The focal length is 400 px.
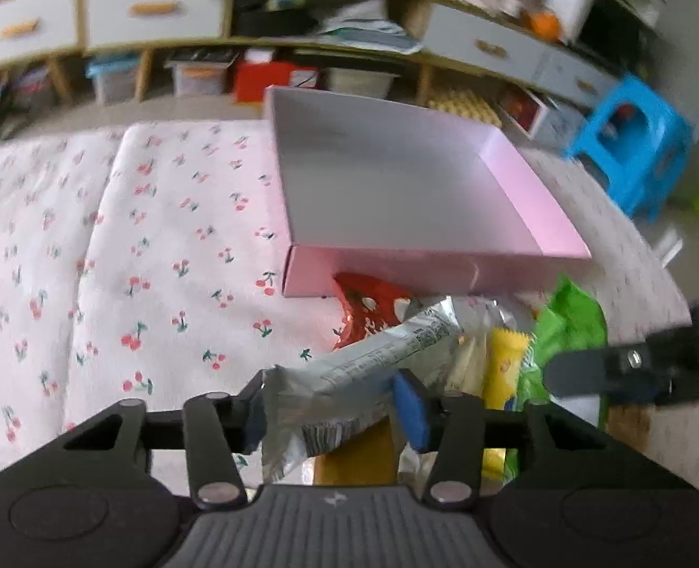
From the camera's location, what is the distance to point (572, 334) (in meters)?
0.14

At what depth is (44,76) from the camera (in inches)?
28.42

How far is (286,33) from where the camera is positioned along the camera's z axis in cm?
84.4

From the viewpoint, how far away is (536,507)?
0.171ft

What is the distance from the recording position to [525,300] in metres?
0.29

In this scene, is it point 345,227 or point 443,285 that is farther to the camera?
point 345,227

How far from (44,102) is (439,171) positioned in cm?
112.6

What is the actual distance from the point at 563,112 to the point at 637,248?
3.622ft

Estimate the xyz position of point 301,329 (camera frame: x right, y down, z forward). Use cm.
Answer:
(-2.7, 2.6, 22.1)

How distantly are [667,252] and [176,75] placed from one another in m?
1.79

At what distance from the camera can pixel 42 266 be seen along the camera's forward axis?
0.660 ft

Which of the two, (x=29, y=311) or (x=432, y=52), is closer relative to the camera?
(x=29, y=311)

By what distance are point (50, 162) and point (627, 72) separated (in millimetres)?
1728

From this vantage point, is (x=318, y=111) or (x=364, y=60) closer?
(x=318, y=111)

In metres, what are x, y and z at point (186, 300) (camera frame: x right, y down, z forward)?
(-0.094, 0.009, 0.215)

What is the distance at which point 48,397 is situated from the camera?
157 mm

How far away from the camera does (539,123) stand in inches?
48.61
